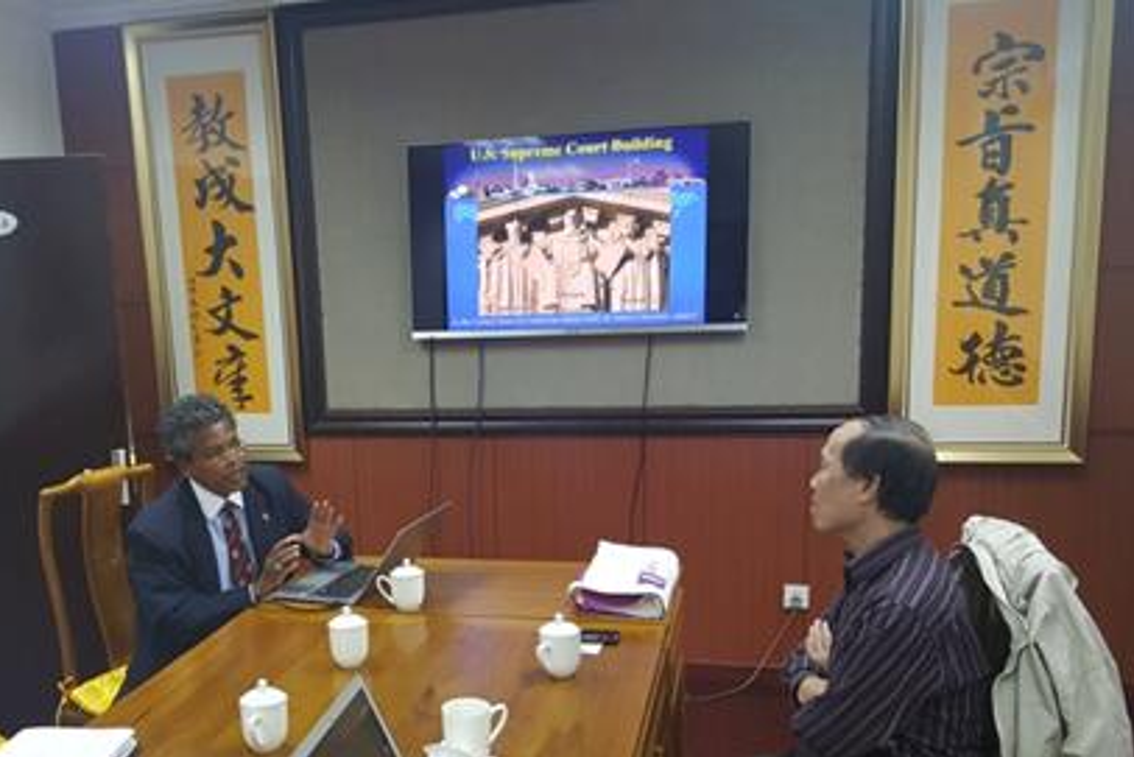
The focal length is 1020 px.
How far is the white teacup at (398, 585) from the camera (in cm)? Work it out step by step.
Opposite edges: (404, 559), (404, 612)
Real size: about 11.5 cm
Size in the image = 612 - 559 = 53 px
Depth = focal length * real size / size in the image = 1020 * 11.5 / 53 = 221.3 cm
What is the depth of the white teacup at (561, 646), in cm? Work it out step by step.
Opposite edges: (558, 612), (558, 679)
Real size: about 11.7 cm
Size in the image = 679 - 612 = 67 px
Depth = focal length * real size / size in the image = 1020 * 11.7 / 67 = 178.1 cm
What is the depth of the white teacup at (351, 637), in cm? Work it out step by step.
Opposite edges: (347, 605), (347, 669)
Real size: about 12.0 cm
Size in the image = 669 - 605 = 64 px
Depth = focal length * real size / size in the image = 1020 * 12.0 / 64 = 191.2 cm
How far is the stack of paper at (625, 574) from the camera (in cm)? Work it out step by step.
Opposite edges: (570, 584), (678, 584)
Real size: about 23.5 cm
Size in the image = 678 - 570 = 108 px
Depth = focal length * real size / size in the image = 1020 * 23.5 / 108 = 221.9 cm
